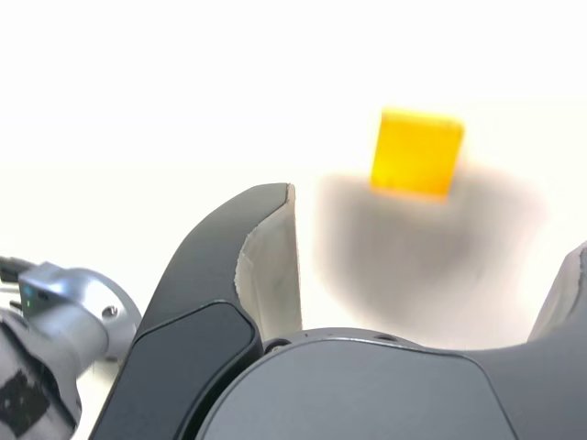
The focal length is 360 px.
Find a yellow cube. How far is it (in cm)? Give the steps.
Position in the image: (418, 146)
Opposite edges: (377, 147), (455, 160)
Span in the image = sqrt((455 - 377)^2 + (160 - 147)^2) = 79 px
True span ≈ 4.8 cm
Depth = focal length * true span / span in the image = 360 * 4.8 / 79 = 21.9 cm
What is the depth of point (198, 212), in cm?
27.7
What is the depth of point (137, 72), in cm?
24.5
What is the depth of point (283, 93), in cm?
22.6
